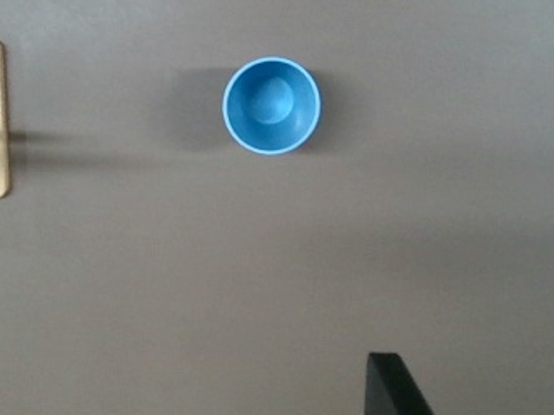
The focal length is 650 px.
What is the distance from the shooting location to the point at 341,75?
2.045ft

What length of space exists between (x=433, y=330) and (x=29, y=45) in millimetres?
494

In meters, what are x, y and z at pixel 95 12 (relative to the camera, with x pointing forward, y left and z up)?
(0.598, 0.175, 0.189)

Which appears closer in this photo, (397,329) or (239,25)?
(239,25)

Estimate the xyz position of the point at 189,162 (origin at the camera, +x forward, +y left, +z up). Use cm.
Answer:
(63.5, 8.7, 4.5)

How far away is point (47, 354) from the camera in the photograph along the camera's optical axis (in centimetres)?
67.3

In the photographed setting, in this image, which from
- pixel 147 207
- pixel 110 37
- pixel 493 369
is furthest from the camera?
pixel 493 369

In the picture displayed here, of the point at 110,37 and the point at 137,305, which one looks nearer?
the point at 110,37

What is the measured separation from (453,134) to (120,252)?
349 mm

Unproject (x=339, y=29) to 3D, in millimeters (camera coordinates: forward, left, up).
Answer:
(613, -59, 171)

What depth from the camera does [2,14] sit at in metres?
0.594

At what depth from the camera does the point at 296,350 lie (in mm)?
683

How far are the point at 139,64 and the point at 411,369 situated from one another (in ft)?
1.354

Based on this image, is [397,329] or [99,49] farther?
[397,329]

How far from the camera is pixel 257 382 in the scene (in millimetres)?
689

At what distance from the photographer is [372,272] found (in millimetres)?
668

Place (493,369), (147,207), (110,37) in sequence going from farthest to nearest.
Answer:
(493,369) > (147,207) > (110,37)

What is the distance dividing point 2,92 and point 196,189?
0.699 feet

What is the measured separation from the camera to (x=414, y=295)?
67.5 cm

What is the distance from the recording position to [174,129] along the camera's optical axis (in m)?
0.627

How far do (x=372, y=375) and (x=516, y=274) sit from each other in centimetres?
55.9

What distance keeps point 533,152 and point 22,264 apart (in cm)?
52.1

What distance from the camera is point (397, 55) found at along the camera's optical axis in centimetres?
62.1
